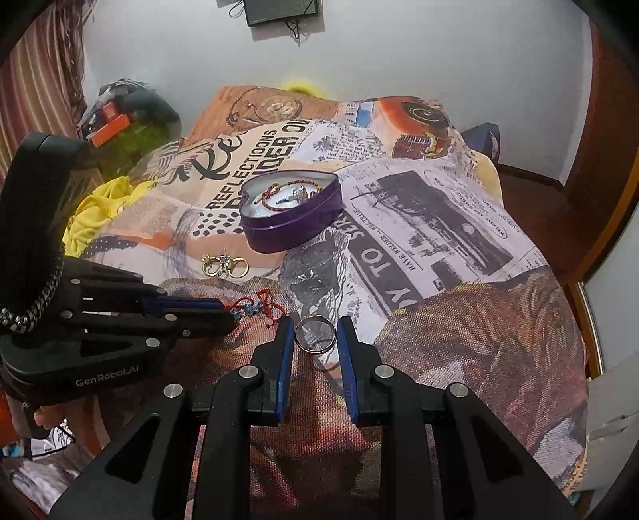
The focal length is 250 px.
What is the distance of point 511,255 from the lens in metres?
0.168

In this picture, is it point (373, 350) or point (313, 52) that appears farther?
point (313, 52)

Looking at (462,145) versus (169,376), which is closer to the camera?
(169,376)

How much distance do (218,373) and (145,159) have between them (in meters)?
1.321

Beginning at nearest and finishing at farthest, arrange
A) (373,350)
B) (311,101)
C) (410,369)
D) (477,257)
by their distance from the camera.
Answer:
(373,350), (410,369), (477,257), (311,101)

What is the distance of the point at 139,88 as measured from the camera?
103.8 cm

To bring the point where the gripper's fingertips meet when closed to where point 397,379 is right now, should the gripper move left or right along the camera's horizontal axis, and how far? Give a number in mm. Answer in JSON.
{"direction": "right", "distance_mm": 29}

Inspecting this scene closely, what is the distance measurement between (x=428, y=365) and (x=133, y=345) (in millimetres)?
152

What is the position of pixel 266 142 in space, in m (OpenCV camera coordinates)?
(-0.076, -0.207, 0.377)

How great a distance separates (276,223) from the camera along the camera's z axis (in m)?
0.191

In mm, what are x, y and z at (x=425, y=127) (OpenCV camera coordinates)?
(307, -367, 536)

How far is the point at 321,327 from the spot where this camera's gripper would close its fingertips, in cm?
2.6

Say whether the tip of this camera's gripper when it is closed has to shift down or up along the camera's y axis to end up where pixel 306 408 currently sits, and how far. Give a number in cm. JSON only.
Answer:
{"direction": "down", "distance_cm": 3.9}

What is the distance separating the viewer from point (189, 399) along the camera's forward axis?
2.54 inches

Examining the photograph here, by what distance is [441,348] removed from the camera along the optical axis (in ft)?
0.412

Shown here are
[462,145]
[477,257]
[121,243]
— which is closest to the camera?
[477,257]

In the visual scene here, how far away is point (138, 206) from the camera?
0.255 meters

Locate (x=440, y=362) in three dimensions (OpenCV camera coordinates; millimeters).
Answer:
(74, 56, 120)

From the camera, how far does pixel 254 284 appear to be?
190 millimetres

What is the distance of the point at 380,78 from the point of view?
1062 mm

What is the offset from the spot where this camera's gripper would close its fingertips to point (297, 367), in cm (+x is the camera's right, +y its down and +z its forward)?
(-0.9, 2.4, 0.8)

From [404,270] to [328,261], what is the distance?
0.191 ft

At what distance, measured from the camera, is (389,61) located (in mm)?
965

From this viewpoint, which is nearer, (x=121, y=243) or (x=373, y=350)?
(x=373, y=350)

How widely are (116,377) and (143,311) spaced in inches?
2.52

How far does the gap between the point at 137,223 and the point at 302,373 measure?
0.246 m

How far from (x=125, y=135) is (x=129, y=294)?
65.32 inches
